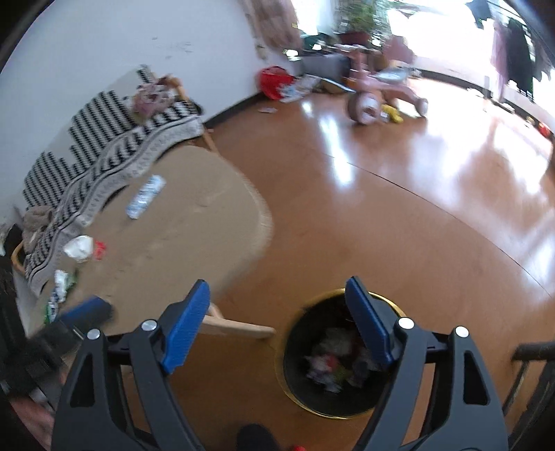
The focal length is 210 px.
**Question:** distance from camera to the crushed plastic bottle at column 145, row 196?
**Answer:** 41 cm

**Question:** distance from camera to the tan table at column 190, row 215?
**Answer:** 34 cm

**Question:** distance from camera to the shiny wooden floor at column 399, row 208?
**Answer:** 76 cm

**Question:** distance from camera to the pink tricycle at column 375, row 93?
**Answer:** 109 cm

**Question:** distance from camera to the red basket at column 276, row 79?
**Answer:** 178 cm

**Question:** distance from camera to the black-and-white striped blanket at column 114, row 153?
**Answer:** 86 cm

